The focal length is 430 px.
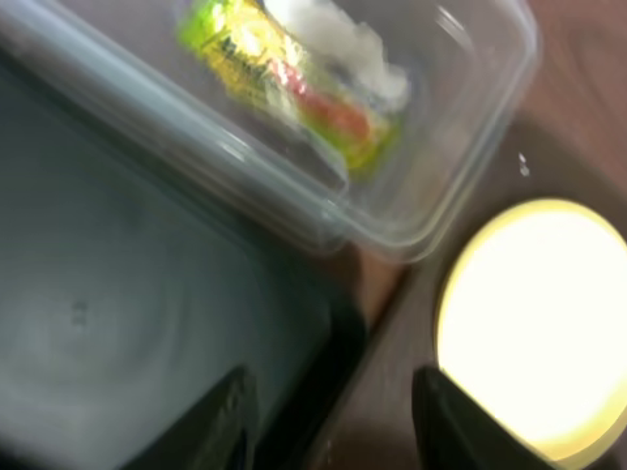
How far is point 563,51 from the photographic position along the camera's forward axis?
319 millimetres

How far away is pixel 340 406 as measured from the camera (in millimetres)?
273

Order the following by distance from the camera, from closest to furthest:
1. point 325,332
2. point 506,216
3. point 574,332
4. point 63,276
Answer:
point 63,276, point 325,332, point 506,216, point 574,332

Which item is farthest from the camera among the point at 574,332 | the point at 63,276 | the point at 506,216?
the point at 574,332

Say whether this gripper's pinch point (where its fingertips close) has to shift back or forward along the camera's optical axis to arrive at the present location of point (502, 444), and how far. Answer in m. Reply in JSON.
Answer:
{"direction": "back", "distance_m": 0.037}

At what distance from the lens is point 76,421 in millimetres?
235

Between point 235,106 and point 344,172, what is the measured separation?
0.256ft

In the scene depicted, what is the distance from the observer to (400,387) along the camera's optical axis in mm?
284

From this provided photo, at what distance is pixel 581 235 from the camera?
1.015 ft

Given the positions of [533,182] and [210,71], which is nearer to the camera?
[210,71]

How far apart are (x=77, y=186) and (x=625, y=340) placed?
39.2cm

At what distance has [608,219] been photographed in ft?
1.08

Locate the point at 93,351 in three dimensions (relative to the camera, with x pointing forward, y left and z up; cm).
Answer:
(23.8, 12.1, -6.4)

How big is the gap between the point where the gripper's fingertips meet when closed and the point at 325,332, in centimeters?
17.7

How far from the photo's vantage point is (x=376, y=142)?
0.28 m

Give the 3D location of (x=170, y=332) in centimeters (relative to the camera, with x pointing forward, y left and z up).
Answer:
(24.8, 8.2, -5.6)

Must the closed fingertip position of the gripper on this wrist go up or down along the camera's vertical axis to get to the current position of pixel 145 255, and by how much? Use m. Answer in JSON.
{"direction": "up", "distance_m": 0.022}

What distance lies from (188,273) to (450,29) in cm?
24.2

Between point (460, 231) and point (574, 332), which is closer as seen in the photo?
point (460, 231)

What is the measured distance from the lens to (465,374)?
0.29 m

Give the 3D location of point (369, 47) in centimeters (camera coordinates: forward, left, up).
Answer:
(27.8, -3.7, 12.4)

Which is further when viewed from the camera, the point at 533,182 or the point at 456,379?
the point at 533,182

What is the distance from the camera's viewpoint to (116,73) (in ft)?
0.79

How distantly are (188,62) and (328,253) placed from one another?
141 millimetres

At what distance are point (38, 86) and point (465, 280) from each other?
0.926 ft

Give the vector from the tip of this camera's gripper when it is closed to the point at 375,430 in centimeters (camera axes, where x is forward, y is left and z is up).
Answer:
(18.4, -3.8, -9.6)

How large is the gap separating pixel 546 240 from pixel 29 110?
34.2 cm
